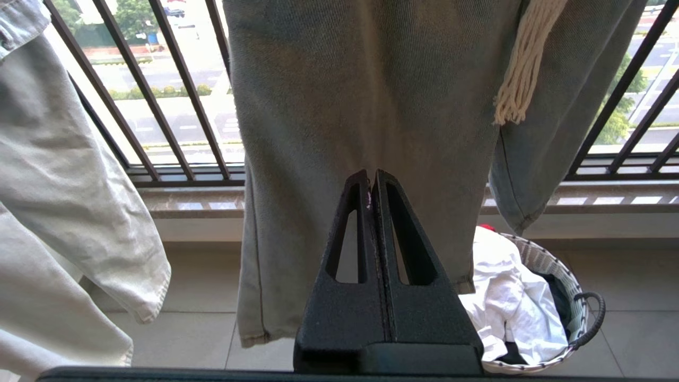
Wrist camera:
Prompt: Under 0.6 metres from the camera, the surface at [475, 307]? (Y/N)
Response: N.

